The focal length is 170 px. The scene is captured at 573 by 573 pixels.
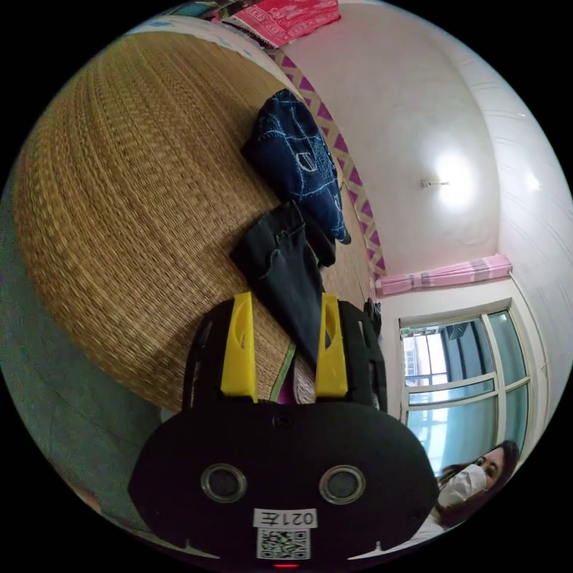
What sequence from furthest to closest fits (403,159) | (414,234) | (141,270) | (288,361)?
(414,234)
(403,159)
(288,361)
(141,270)

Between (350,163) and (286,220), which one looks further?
(350,163)

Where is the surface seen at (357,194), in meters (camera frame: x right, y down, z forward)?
(0.806, -1.138, 1.734)

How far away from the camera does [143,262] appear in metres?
0.109

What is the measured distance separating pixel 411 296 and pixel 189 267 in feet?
8.218

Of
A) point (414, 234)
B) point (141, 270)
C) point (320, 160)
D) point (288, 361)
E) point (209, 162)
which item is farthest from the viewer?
point (414, 234)

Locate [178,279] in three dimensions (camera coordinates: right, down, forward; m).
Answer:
(-0.104, -0.010, 0.136)

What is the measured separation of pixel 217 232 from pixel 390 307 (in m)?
2.338

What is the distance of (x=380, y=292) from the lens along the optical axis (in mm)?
2255

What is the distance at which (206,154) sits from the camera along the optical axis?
6.63 inches

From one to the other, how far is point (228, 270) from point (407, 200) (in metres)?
2.248

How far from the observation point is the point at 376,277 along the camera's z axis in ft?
7.952

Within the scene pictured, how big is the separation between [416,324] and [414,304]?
265 mm

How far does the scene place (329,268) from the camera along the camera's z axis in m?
0.538

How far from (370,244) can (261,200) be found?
2251mm

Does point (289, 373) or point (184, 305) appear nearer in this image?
point (184, 305)

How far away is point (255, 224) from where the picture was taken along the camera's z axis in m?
0.243

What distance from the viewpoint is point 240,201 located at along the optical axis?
22.2 centimetres

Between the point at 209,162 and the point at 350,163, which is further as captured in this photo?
the point at 350,163

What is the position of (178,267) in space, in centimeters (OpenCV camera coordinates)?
(-10.6, -2.2, 13.9)

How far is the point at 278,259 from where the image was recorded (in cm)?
24.5

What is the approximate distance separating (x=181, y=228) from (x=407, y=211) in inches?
91.46

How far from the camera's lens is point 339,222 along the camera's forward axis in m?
0.412
